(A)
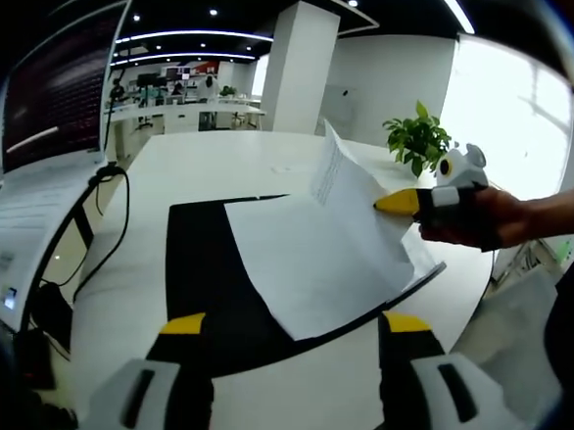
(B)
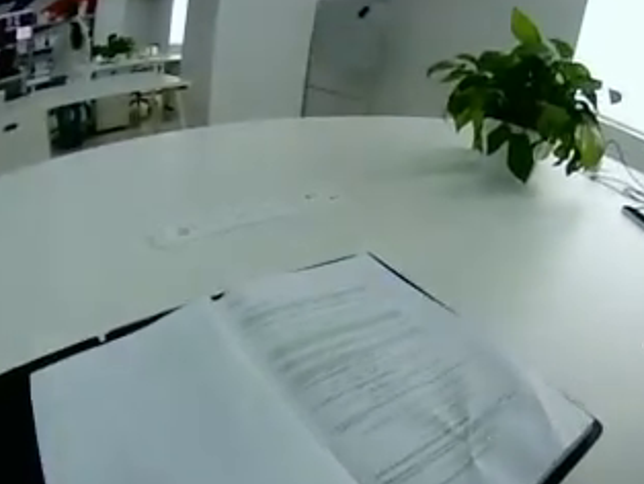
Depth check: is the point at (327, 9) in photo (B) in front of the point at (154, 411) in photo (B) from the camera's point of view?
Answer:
No
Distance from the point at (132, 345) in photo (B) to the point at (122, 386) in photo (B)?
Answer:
1.9 inches
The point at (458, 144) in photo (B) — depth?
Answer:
45.0 inches
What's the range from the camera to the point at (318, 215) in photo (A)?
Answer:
15.8 inches
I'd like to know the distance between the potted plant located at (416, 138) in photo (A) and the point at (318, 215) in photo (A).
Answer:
30.4 inches
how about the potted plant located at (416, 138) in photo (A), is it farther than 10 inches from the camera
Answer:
Yes
